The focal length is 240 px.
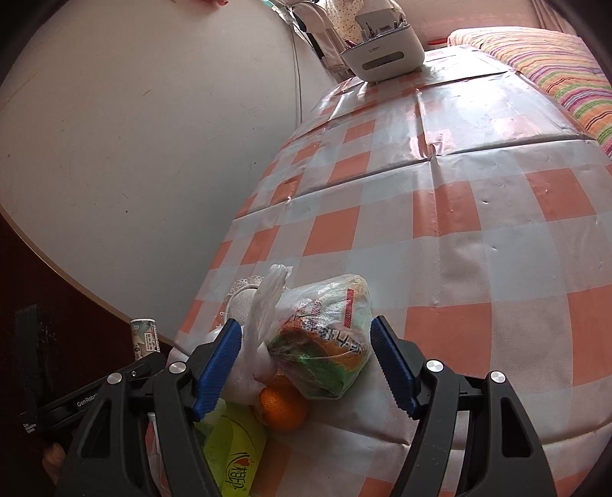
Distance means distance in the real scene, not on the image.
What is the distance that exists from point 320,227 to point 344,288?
12.2 cm

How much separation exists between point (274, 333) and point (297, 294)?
0.028m

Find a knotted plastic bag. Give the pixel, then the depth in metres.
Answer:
(321, 337), 0.115 metres

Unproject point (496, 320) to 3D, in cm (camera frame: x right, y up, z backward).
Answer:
(10.8, -3.5, -9.8)

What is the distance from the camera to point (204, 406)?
2.52 inches

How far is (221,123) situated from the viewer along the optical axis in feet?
1.972

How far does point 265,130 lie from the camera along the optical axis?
73.4 cm

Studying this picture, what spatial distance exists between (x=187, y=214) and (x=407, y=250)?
1.757 feet

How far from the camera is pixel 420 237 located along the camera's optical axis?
0.165 meters

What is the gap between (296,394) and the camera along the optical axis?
0.404 ft

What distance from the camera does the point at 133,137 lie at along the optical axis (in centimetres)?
40.6

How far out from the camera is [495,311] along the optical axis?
3.97 inches

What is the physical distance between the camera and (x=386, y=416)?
0.352 feet

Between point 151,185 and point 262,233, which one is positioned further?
point 151,185

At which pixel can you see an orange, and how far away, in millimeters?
[283,405], 115 millimeters

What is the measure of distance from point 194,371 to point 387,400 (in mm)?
106

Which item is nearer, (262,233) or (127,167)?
(262,233)

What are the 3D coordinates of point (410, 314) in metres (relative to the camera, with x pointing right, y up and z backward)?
(0.067, -0.035, -0.138)

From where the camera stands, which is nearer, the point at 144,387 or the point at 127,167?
the point at 144,387
